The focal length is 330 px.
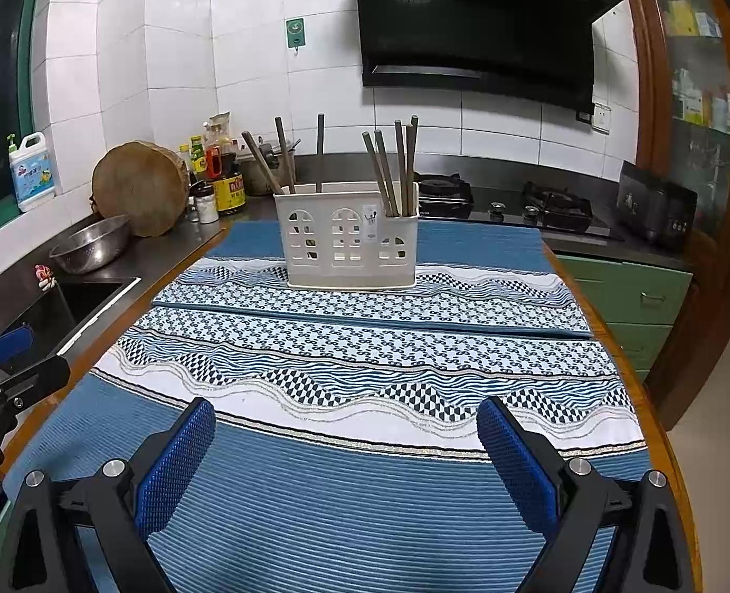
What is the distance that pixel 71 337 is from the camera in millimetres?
402

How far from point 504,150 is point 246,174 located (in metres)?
0.980

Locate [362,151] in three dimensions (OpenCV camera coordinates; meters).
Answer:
(-0.002, -0.565, 1.182)

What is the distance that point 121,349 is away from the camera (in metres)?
0.363

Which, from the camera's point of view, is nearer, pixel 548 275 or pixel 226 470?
pixel 226 470

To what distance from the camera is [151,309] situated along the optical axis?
446mm

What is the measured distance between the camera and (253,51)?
3.216 ft

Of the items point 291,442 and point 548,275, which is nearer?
point 291,442

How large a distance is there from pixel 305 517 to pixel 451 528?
0.360 feet

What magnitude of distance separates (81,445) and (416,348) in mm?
402

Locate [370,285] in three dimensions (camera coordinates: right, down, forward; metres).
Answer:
(0.008, -0.016, 0.469)

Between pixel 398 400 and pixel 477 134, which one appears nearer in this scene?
pixel 398 400

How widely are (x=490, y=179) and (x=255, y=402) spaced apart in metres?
1.181

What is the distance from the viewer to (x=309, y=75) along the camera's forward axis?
103.3 centimetres

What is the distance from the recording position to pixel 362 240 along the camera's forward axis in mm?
433

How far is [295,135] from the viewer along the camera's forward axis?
1170 mm

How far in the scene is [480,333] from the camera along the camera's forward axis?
15.01 inches

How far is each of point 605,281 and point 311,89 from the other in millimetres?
1211

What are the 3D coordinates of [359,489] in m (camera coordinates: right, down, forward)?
(-0.002, 0.151, 0.223)

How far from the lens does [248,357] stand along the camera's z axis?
0.356 meters

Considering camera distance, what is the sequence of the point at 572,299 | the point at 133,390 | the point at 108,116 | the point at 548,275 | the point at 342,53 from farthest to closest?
the point at 342,53, the point at 108,116, the point at 548,275, the point at 572,299, the point at 133,390

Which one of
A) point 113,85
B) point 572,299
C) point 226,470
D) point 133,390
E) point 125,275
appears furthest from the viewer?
point 113,85

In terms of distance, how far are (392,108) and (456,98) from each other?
24.8cm
